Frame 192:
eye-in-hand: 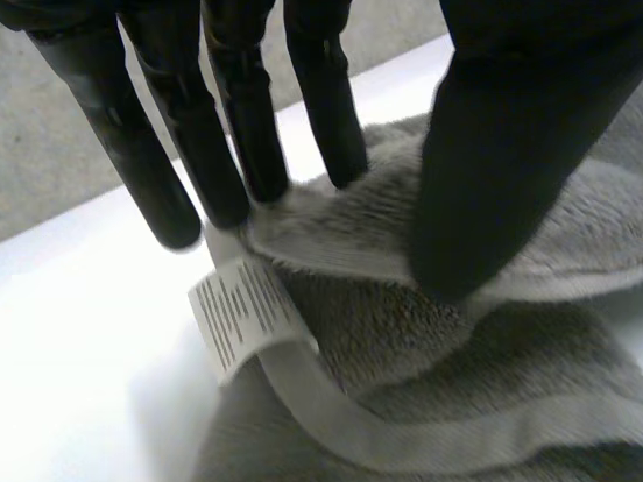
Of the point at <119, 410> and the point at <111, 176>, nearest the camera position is the point at <119, 410>.
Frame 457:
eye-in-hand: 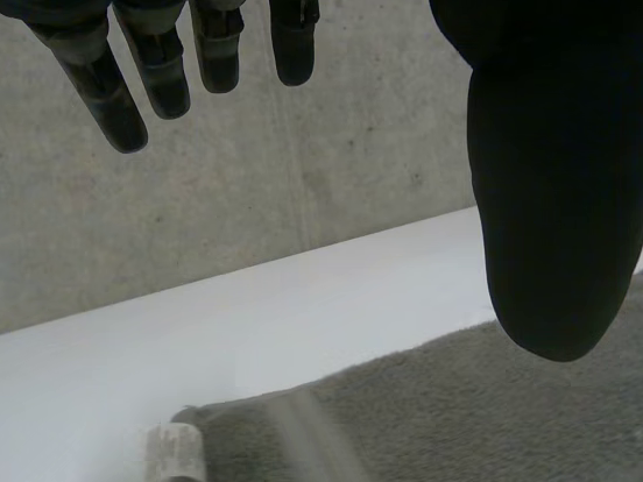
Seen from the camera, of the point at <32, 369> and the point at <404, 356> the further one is the point at <32, 369>.
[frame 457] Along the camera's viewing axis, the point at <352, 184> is 73.9 cm out.
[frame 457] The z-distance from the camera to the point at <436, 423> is 30.2 cm.
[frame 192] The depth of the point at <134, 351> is 29.2 cm.
